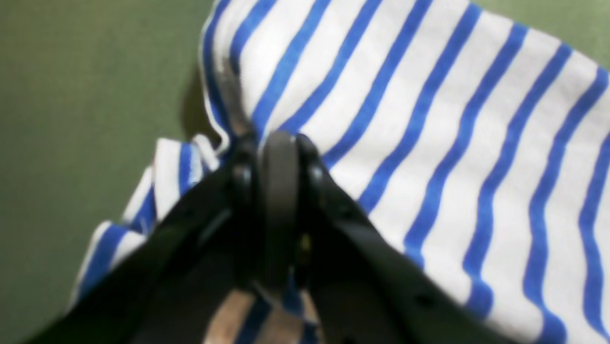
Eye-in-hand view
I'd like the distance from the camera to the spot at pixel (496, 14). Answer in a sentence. Seen from the camera, the spot at pixel (496, 14) lies at a depth of 15.6cm.
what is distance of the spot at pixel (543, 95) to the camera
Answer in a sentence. The picture puts the spot at pixel (543, 95) at a depth of 15.3cm.
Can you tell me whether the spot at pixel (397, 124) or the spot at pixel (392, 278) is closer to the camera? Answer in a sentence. Measured from the camera, the closer of the spot at pixel (397, 124) and the spot at pixel (392, 278) is the spot at pixel (392, 278).
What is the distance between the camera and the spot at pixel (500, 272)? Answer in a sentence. The camera sees the spot at pixel (500, 272) at a depth of 13.1cm.
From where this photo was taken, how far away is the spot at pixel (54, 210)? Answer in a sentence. The distance from the camera to the spot at pixel (54, 210) comes out to 12.6cm.
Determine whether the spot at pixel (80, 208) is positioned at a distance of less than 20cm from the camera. Yes
